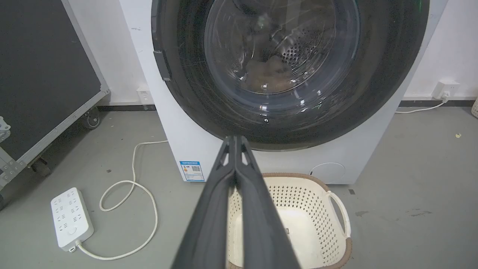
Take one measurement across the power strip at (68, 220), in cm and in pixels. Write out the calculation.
True size ≈ 11.3 cm
Endpoints: (54, 225), (88, 214)
Apparent size = √((88 - 54)² + (225 - 214)²) = 36 px
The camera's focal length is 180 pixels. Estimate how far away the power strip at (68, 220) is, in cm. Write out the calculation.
Distance = focal length · true size / apparent size = 180 · 11.3 / 36 = 56.5 cm
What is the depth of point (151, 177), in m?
0.75
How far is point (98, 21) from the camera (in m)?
0.88
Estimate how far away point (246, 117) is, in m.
0.45
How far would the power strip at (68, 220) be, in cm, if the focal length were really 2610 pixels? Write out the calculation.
Distance = focal length · true size / apparent size = 2610 · 11.3 / 36 = 819.3 cm
